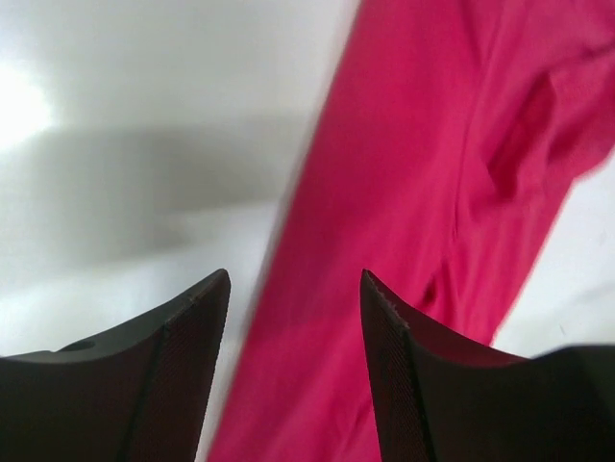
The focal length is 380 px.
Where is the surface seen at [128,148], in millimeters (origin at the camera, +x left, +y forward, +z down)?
(66, 137, -31)

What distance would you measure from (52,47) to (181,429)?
0.120 meters

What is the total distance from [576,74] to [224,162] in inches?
8.86

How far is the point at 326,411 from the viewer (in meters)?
0.234

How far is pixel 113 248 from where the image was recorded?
147mm

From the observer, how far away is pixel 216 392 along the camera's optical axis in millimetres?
194

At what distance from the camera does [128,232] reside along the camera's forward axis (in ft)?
0.483

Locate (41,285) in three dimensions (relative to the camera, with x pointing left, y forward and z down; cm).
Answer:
(9.9, 13.9, 1.9)

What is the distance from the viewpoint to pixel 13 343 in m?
0.142

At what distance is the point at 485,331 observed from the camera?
11.53 inches

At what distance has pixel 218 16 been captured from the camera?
13.6 centimetres

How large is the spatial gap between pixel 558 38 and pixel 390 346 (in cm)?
23.2

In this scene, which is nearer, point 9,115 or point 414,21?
point 9,115

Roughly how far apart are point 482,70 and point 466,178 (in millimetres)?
60

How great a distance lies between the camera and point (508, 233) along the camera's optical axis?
0.261 meters

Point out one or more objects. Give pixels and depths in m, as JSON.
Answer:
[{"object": "shirt", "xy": [432, 192], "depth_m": 0.211}]

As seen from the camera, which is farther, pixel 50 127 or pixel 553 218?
pixel 553 218

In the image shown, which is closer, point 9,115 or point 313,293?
point 9,115
